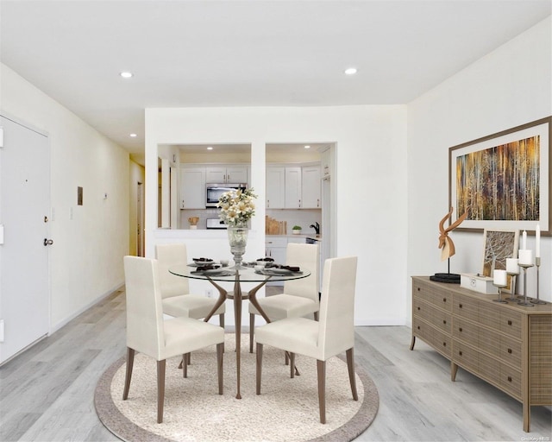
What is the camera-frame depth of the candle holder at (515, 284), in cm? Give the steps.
Edges: (514, 274), (513, 302)
Actual size parallel to the image plane ~ 18.8 cm
Apparent size = sqrt((514 - 513)**2 + (302 - 274)**2) = 28 px
Focal length ~ 360 px
Distance = focal length * actual size / apparent size = 360 * 18.8 / 28 = 241.7 cm
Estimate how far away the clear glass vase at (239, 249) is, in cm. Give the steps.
Edges: (238, 225), (238, 268)
Actual size parallel to the image plane ~ 35.3 cm
Apparent size = 268 - 225 = 43 px
Distance = focal length * actual size / apparent size = 360 * 35.3 / 43 = 295.5 cm
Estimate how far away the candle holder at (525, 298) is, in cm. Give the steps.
Edges: (526, 266), (525, 306)
Actual size parallel to the image plane ~ 24.5 cm
Apparent size = sqrt((526 - 525)**2 + (306 - 266)**2) = 40 px
Distance = focal length * actual size / apparent size = 360 * 24.5 / 40 = 220.5 cm
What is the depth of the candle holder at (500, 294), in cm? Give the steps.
Edges: (494, 283), (507, 303)
Actual size parallel to the image plane ~ 15.3 cm
Apparent size = sqrt((507 - 494)**2 + (303 - 283)**2) = 24 px
Distance = focal length * actual size / apparent size = 360 * 15.3 / 24 = 229.5 cm
